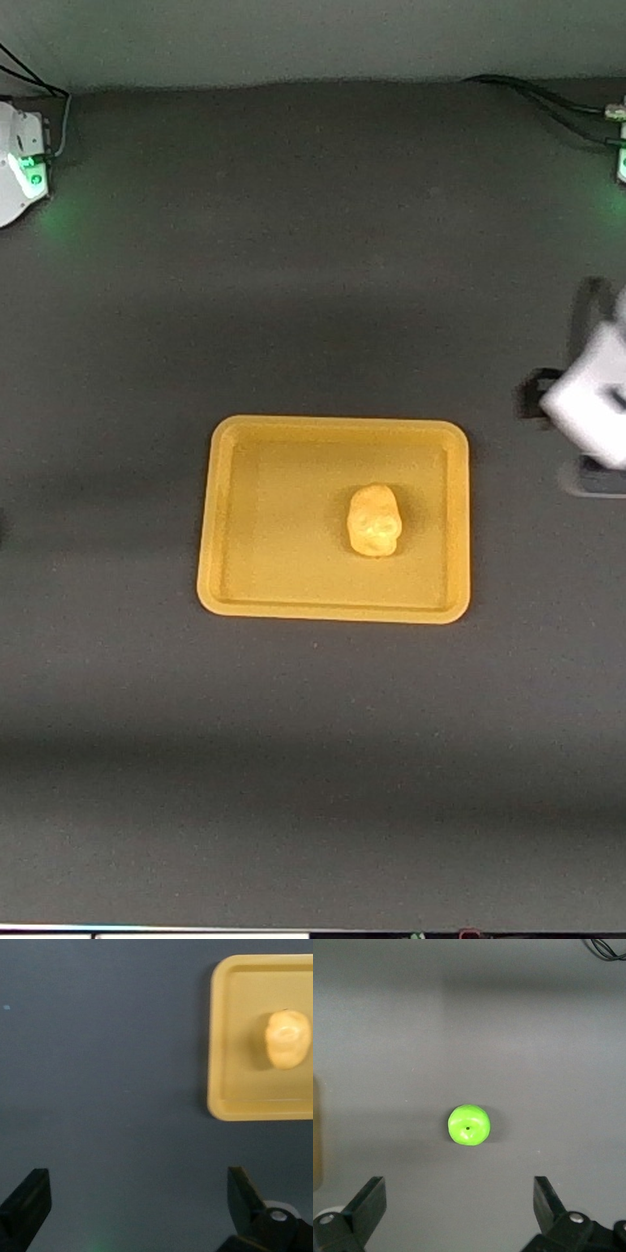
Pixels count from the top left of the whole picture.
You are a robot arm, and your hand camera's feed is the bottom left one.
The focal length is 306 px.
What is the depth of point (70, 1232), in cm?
62.2
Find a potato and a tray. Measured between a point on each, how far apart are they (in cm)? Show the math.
Potato: at (287, 1039), depth ≈ 45.4 cm
Tray: at (228, 1037), depth ≈ 49.6 cm
Gap in the image plane ≈ 7.9 cm
Depth gap = 49.6 - 45.4 = 4.2 cm
Straight-line distance = √(gap in the image plane² + depth gap²) = √(7.9² + 4.2²) = 8.9 cm
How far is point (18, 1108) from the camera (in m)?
0.540
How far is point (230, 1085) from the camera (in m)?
0.522
